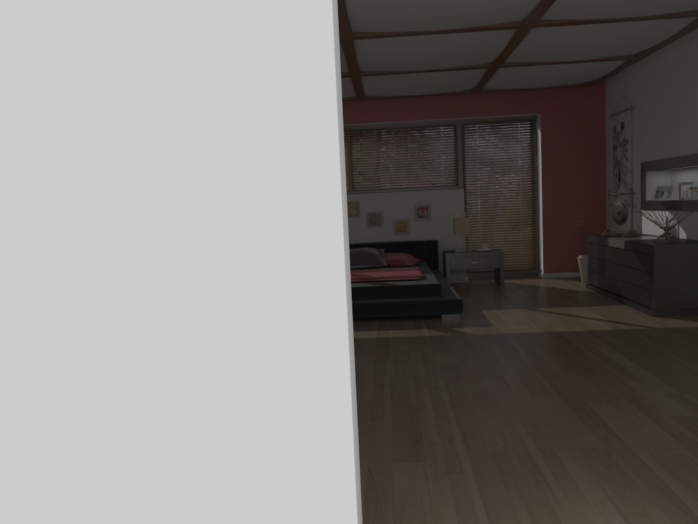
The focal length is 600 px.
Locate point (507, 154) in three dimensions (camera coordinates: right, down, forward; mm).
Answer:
(2072, -1403, 7902)

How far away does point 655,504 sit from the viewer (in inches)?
81.2

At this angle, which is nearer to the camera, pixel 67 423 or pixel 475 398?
pixel 67 423

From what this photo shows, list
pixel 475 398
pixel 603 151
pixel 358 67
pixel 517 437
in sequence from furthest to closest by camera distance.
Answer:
pixel 603 151, pixel 358 67, pixel 475 398, pixel 517 437

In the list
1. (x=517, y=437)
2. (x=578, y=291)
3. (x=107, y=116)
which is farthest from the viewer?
(x=578, y=291)

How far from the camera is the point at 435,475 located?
236 cm

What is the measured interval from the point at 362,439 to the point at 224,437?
127cm

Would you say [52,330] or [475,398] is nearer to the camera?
[52,330]

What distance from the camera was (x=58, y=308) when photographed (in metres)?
1.59

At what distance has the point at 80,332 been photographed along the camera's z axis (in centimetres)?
160

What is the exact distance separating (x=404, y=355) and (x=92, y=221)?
296 centimetres

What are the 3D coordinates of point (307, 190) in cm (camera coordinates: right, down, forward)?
(-11, -18, 152)

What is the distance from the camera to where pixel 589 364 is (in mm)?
3800

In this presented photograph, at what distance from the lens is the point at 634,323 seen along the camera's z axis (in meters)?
4.92

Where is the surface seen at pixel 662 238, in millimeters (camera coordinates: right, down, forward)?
(2967, -223, 5726)

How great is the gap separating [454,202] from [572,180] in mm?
1524

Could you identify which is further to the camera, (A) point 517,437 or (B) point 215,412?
(A) point 517,437

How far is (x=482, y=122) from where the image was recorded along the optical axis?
790cm

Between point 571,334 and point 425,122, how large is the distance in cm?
411

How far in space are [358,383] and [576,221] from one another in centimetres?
516

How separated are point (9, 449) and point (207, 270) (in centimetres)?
74

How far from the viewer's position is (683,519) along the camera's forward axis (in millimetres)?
1962

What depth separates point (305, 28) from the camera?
4.88 feet
